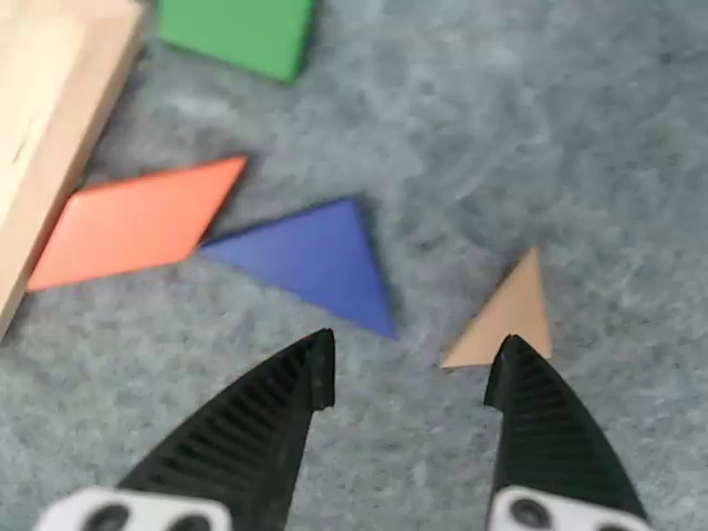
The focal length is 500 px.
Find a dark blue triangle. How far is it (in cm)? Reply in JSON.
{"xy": [313, 253], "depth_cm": 15.1}
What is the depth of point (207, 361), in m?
0.17
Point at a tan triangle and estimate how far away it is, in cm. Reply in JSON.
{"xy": [514, 310], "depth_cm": 15.9}
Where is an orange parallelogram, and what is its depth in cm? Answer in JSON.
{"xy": [146, 221], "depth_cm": 14.4}
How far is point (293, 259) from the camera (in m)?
0.15
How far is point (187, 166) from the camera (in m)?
0.15
